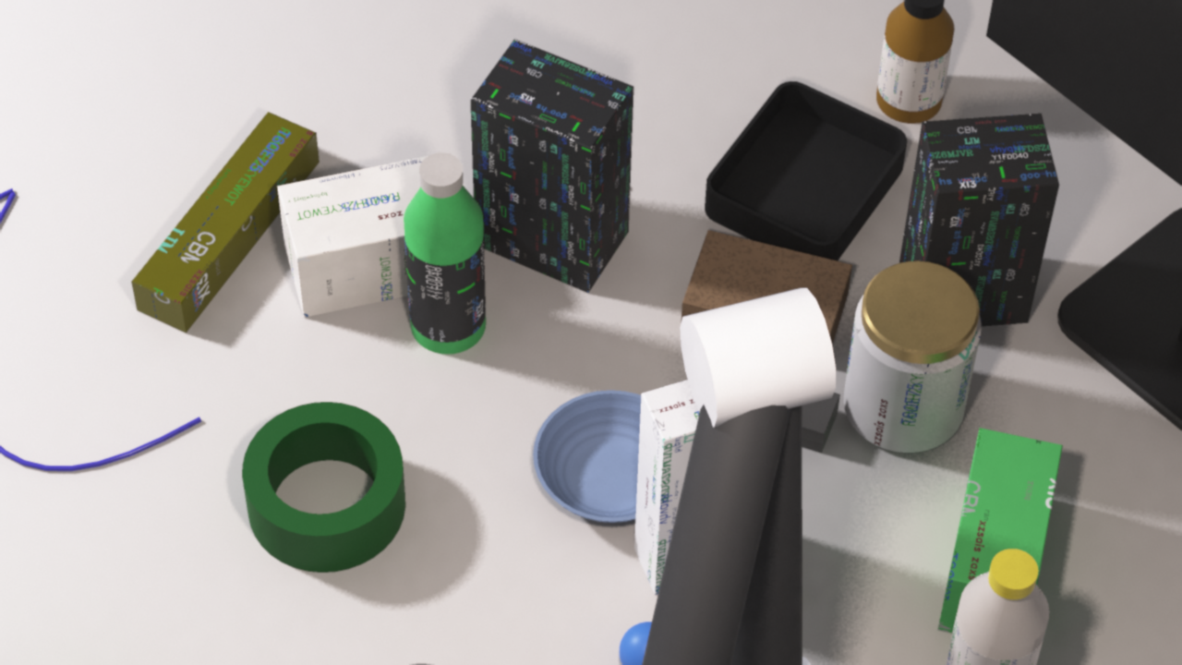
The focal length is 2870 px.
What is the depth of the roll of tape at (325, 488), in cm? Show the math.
True size: about 12.1 cm
Edges: (312, 402), (338, 570)
Size in the image = sqrt((338 - 312)^2 + (570 - 402)^2) = 170 px
Distance = focal length * true size / size in the image = 2870 * 12.1 / 170 = 204.3 cm
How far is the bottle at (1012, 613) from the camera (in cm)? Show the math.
True size: about 5.7 cm
Edges: (959, 601), (1047, 621)
Size in the image = sqrt((1047 - 959)^2 + (621 - 601)^2) = 90 px
Distance = focal length * true size / size in the image = 2870 * 5.7 / 90 = 181.8 cm
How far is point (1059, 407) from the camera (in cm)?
208.6
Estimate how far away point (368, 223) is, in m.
2.087
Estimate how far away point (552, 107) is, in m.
2.027
